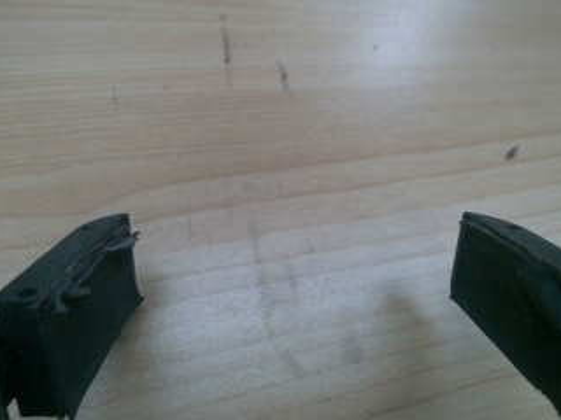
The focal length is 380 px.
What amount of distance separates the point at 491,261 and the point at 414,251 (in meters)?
0.039

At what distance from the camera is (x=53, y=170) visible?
0.119m

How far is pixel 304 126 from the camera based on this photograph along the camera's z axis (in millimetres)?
141

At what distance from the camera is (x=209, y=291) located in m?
0.108

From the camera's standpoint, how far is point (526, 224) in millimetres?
134

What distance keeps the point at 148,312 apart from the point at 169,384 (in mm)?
20

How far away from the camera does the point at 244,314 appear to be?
107mm

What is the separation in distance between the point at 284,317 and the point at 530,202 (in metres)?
0.097

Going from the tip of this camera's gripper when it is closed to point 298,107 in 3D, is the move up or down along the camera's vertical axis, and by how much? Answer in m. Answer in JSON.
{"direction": "up", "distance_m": 0.047}

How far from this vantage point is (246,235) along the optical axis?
0.118 meters

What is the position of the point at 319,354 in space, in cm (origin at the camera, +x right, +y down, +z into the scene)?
(1.1, 4.0, 10.5)

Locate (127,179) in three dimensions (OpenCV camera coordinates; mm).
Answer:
(-50, -10, 120)

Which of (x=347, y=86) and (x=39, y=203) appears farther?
(x=347, y=86)

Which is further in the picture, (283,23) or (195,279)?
(283,23)

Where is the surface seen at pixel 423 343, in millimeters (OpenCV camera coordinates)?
(40, 38, 111)

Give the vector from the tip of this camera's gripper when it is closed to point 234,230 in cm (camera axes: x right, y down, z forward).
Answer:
(-1.6, -0.1, 0.5)

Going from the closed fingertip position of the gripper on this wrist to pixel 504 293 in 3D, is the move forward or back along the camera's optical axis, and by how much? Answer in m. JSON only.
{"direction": "back", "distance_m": 0.033}

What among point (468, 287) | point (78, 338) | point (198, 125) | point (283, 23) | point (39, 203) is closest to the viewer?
point (78, 338)

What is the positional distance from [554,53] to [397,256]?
0.459 feet

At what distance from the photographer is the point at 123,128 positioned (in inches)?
5.09

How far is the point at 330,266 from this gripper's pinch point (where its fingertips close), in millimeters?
17

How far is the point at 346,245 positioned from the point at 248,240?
0.031m

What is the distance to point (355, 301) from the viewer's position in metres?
0.112

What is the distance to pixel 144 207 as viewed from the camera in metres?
0.117

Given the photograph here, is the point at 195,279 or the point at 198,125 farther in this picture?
the point at 198,125

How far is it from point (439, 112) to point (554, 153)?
46mm

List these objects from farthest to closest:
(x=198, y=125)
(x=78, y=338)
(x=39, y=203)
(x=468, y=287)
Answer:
(x=198, y=125), (x=39, y=203), (x=468, y=287), (x=78, y=338)
